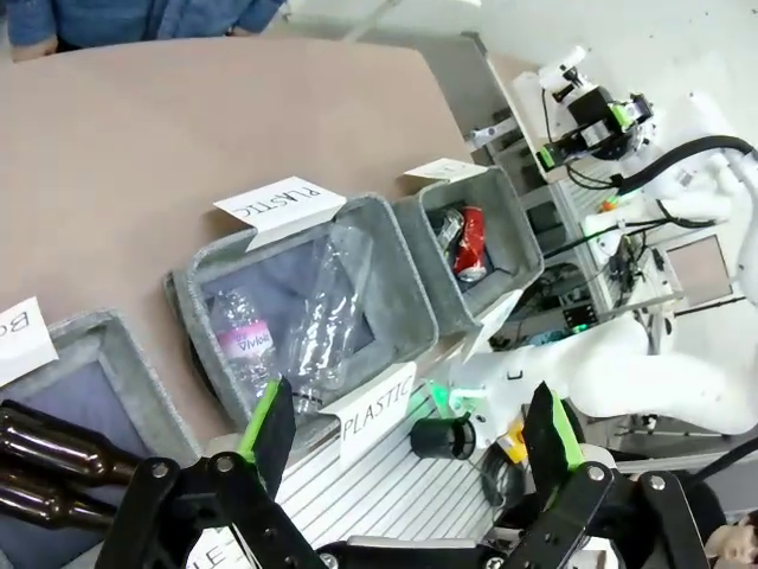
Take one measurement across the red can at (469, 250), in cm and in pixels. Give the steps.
Real span ≈ 13.7 cm
Endpoints: (469, 206), (469, 281)
Apparent span = 281 − 206 = 75 px
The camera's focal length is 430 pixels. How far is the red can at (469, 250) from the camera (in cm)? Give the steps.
Distance from the camera = focal length × real span / apparent span = 430 × 13.7 / 75 = 78.5 cm
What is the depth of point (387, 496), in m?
0.728
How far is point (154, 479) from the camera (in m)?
0.087
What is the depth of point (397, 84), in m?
0.796
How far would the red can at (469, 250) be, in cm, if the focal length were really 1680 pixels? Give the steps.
Distance from the camera = focal length × real span / apparent span = 1680 × 13.7 / 75 = 306.9 cm
